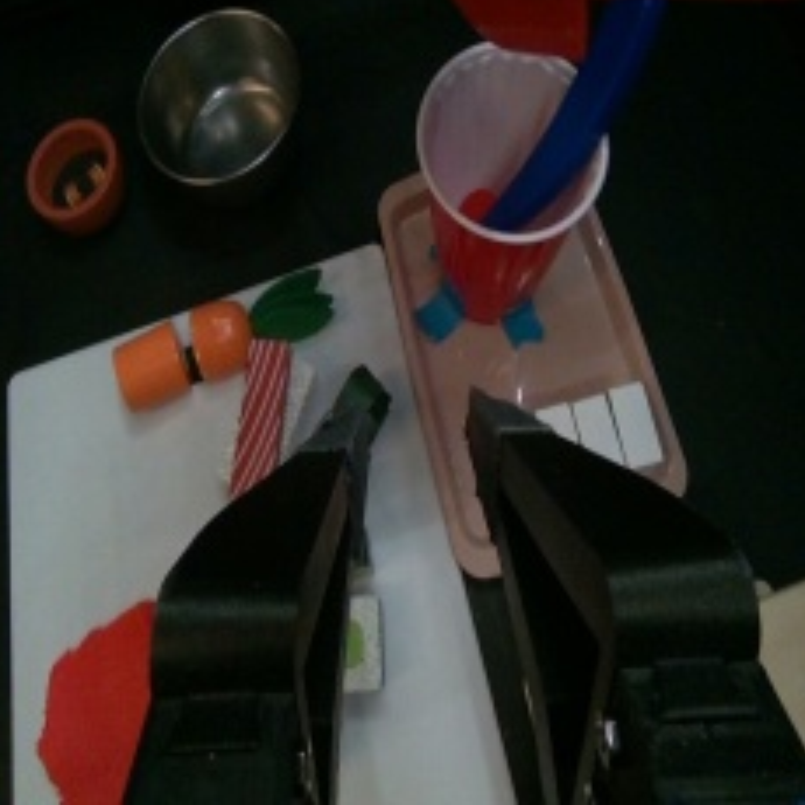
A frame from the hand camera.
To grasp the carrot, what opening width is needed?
3.4 centimetres
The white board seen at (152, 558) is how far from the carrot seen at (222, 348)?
10.2 centimetres
